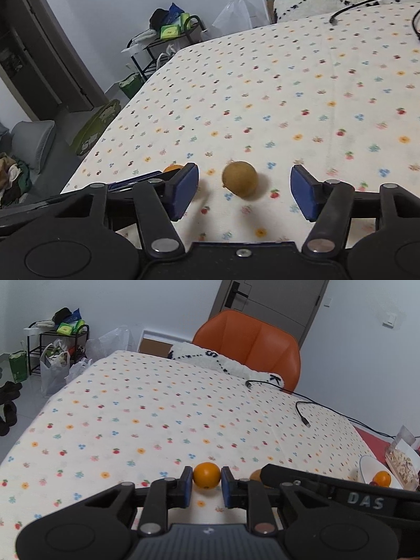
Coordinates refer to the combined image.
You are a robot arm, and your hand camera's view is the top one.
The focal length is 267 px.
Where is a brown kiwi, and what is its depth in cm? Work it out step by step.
Location: (239, 179)
Endpoints: (224, 169), (257, 187)
Size in pixels = √((257 - 224)² + (187 - 169)²) = 38 px
Physical size ≈ 2.8 cm
Distance = focal length × physical size / size in pixels = 267 × 2.8 / 38 = 19.7 cm
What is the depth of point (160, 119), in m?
0.33
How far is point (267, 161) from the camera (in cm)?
21.0
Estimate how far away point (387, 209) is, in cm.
6.9
